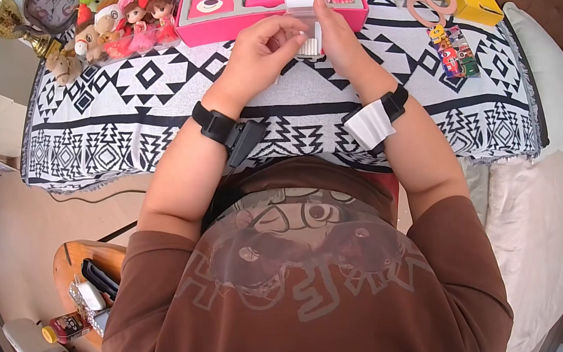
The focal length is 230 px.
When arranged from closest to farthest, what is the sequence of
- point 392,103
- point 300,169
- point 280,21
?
point 280,21
point 392,103
point 300,169

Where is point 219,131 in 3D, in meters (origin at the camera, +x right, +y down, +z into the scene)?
(-0.079, -0.057, 0.288)

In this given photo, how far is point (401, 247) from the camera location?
9.32 inches

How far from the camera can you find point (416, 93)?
33.7 centimetres

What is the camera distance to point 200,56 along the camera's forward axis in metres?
0.359

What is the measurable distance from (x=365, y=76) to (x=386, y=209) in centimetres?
26.6

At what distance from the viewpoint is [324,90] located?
1.130 ft

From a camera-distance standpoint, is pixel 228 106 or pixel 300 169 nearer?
pixel 228 106

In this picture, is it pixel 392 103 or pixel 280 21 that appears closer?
pixel 280 21

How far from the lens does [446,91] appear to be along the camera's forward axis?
33.3 centimetres

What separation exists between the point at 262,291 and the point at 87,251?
0.445 metres

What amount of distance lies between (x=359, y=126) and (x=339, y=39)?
0.119 m

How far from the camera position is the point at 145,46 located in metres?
0.347

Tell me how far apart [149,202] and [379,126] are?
13.43 inches

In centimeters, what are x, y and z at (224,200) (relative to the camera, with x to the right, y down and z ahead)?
(-9.9, 4.3, 39.9)

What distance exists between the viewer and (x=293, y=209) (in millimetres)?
330

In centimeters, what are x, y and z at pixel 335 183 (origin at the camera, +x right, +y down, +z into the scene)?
(9.5, 1.3, 40.3)

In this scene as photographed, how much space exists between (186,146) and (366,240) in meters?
0.252

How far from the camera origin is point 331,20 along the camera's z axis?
0.241 metres

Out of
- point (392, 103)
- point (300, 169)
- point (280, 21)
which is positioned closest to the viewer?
point (280, 21)

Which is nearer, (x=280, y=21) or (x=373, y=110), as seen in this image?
(x=280, y=21)

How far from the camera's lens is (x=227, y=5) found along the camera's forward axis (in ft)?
1.002

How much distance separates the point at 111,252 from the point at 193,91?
36.9cm
